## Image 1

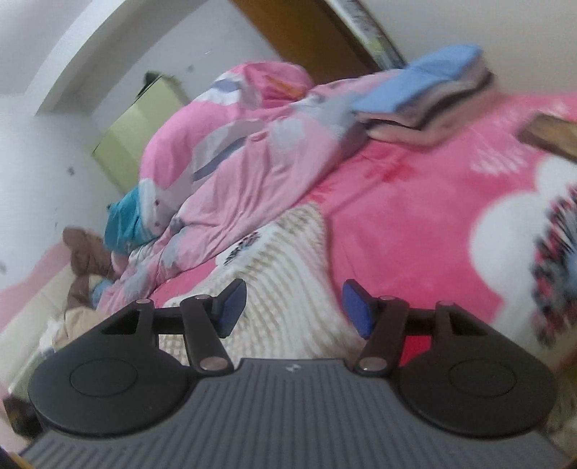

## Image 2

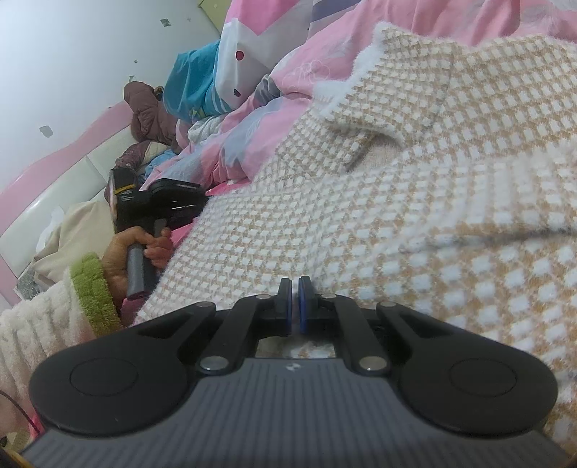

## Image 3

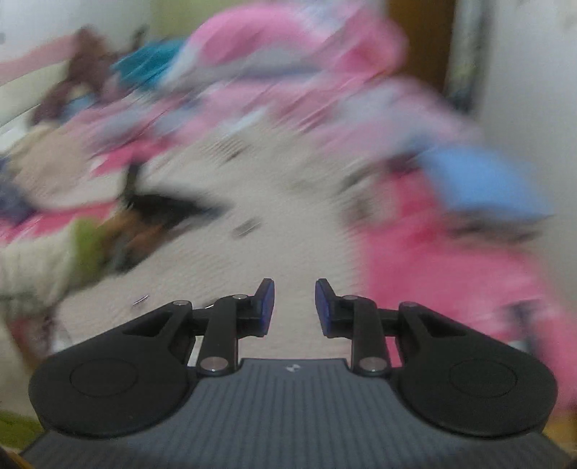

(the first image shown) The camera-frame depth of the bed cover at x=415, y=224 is 11.1 in.
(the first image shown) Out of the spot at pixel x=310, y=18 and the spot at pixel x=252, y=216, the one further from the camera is the spot at pixel x=310, y=18.
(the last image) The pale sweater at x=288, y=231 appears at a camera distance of 17.7 in.
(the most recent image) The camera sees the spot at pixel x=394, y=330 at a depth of 3.3 in.
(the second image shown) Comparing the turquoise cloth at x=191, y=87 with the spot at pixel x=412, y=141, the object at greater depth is the turquoise cloth at x=191, y=87.
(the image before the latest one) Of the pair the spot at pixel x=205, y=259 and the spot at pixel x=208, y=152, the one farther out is the spot at pixel x=208, y=152.
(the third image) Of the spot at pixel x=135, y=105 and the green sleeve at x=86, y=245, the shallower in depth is the green sleeve at x=86, y=245.
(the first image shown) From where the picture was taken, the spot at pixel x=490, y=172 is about 9.5 in away.
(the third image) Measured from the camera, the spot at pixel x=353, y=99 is 24.5 in away.
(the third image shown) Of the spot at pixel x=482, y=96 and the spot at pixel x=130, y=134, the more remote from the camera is the spot at pixel x=482, y=96.
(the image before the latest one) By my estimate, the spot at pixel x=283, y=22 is 14.2 in from the camera.
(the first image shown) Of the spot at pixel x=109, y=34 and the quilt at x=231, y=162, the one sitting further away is the spot at pixel x=109, y=34.
